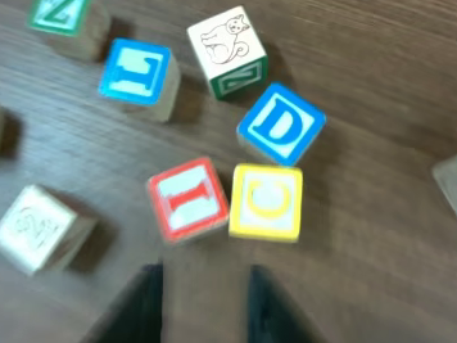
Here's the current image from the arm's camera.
1. Which side of the fingers is the yellow cube at <267, 188> on, and how far over? I need it in m.
Right 0.027 m
2. Which side of the fingers is the red-faced cube at <190, 207> on, and how far over? I need it in m.
Left 0.007 m
3. Tool tip moves 0.05 m along its heading. Still short of the red-faced cube at <190, 207> afterwards? Write 1 for yes and 0 for no.
1
4. Along the gripper's forward direction, how far do the fingertips have left to the yellow cube at <267, 188>? I need it in m.
Approx. 0.083 m
